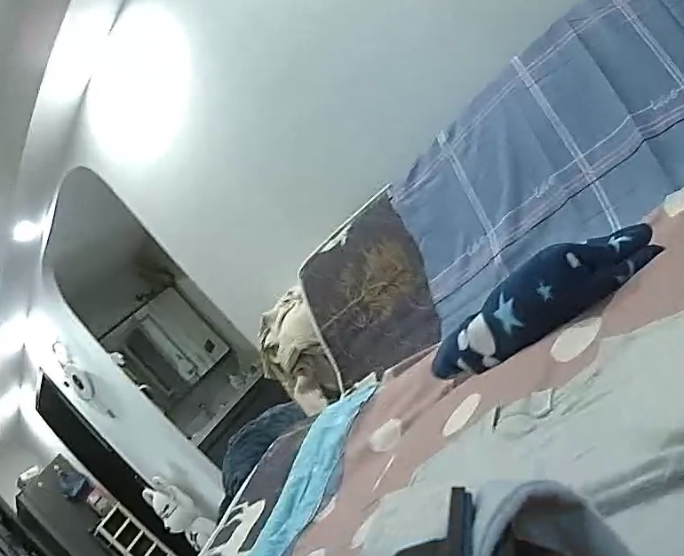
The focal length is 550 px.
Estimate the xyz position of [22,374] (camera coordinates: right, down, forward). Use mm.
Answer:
(-2771, 668, 4053)

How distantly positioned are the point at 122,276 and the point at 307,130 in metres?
3.051

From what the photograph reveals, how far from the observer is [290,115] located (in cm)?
180.7

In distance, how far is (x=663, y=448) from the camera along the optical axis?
292 millimetres

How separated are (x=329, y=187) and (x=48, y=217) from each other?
1.985 m

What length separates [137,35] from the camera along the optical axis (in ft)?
6.651

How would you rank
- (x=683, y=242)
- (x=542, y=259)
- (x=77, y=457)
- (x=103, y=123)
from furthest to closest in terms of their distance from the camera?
(x=77, y=457), (x=103, y=123), (x=542, y=259), (x=683, y=242)

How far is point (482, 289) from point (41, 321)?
333.3cm

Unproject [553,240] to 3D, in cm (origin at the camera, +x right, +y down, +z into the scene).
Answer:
(47.7, -9.4, 118.5)

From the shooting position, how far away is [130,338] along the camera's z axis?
427.6 centimetres

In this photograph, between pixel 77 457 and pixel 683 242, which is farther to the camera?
pixel 77 457

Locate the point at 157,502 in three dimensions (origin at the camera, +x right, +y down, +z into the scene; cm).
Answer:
(-131.2, 142.4, 334.2)

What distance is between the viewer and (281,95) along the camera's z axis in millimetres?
1799

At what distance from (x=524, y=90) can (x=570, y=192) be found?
12.08 inches

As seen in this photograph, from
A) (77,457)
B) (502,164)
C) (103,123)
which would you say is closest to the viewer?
(502,164)

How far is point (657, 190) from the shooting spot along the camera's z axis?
0.979m

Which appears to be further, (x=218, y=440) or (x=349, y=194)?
(x=218, y=440)

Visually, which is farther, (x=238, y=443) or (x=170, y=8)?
(x=170, y=8)

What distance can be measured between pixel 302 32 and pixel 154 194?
102.0cm

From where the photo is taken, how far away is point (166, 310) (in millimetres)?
4515

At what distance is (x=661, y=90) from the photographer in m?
0.991

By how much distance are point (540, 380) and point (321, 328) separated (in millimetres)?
1269

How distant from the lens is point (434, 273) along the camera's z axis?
1.493 metres
